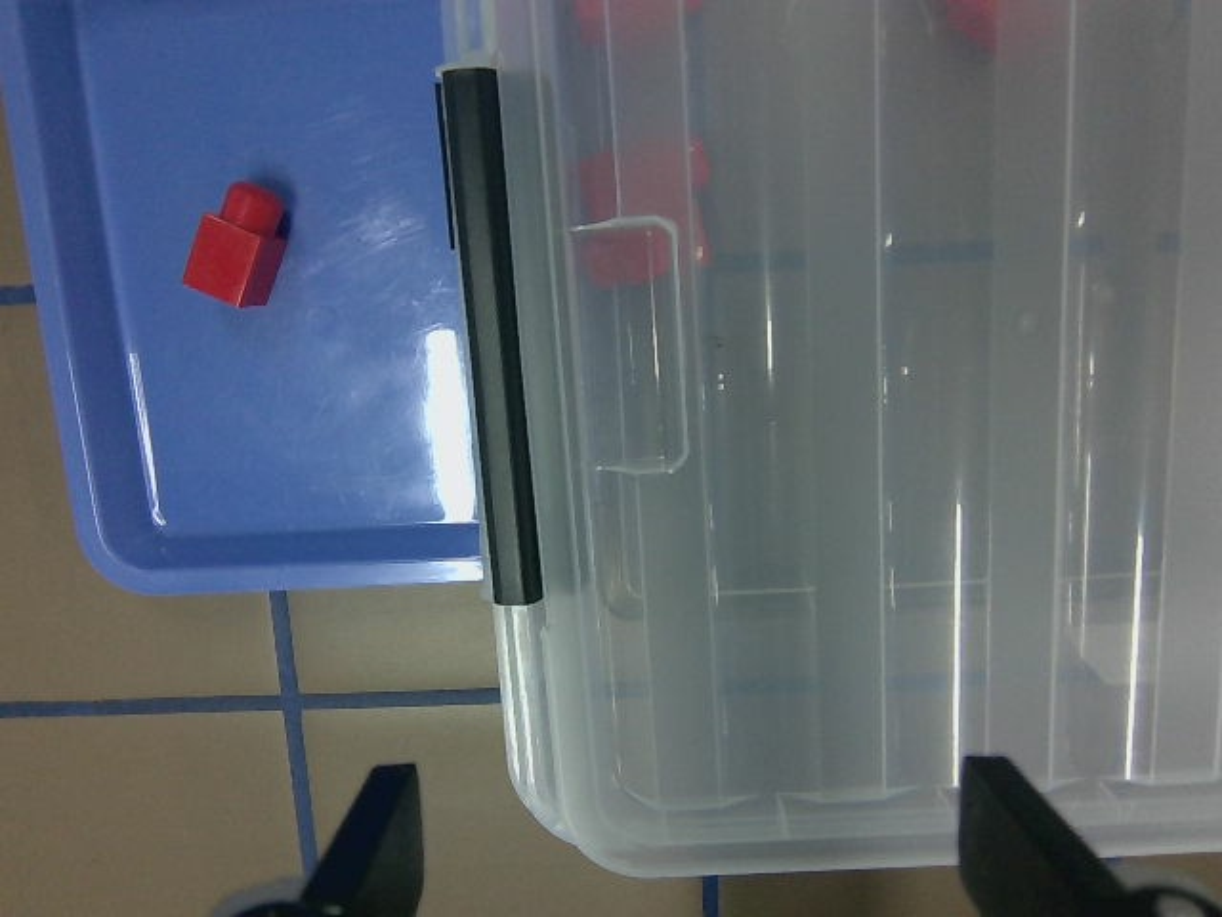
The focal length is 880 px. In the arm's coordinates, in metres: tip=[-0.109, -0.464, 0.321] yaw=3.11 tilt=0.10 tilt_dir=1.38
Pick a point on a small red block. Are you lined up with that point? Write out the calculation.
Small red block: at (233, 249)
Going straight down, the gripper lands at: (648, 447)
Gap right in the picture ≈ -0.204 m
Gap up in the picture ≈ 0.105 m
Picture right, in the arm's axes = (cos(yaw), sin(yaw)) = (cos(3.11), sin(3.11)) = (-1.000, 0.032)
Picture up, in the arm's axes = (-sin(yaw), cos(yaw)) = (-0.032, -1.000)
Move = gap right × picture right + gap up × picture up = -0.204 × (-1.000, 0.032) + 0.105 × (-0.032, -1.000) = (0.201, -0.112) m
Goal = tip + move = (-0.109, -0.464) + (0.201, -0.112) = (0.092, -0.576) m
Length of the move = √(0.201² + (-0.112)²) = 0.230 m
Lined up (within 0.02 m)? 0.230 ≥ 0.02, so no
